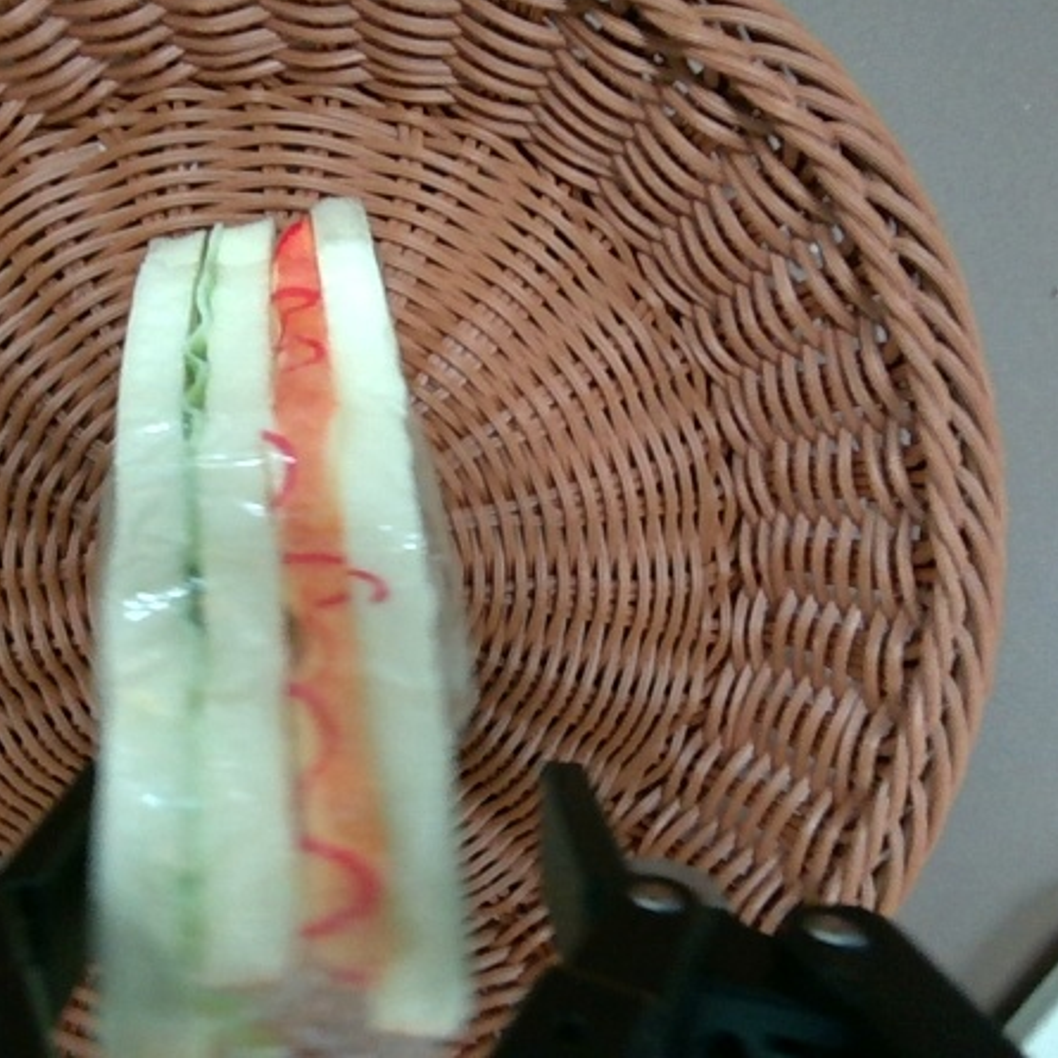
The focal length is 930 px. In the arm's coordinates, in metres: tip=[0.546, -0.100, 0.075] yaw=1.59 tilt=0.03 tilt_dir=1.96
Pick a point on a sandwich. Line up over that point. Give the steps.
Sandwich: at (276, 631)
Going straight down, the gripper lands at: (342, 795)
Gap right in the picture ~ -0.007 m
Gap up in the picture ~ 0.037 m
Picture right, in the arm's axes = (cos(yaw), sin(yaw)) = (cos(1.59), sin(1.59)) = (-0.019, 1.000)
Picture up, in the arm's axes = (-sin(yaw), cos(yaw)) = (-1.000, -0.019)
Move = gap right * picture right + gap up * picture up = -0.007 * (-0.019, 1.000) + 0.037 * (-1.000, -0.019) = (-0.037, -0.008) m
Target = tip + move = (0.546, -0.100) + (-0.037, -0.008) = (0.509, -0.108) m
Distance to move = sqrt((-0.037)**2 + (-0.008)**2) = 0.038 m
Lined up to begin with (within 0.02 m)? 0.038 >= 0.02, so no
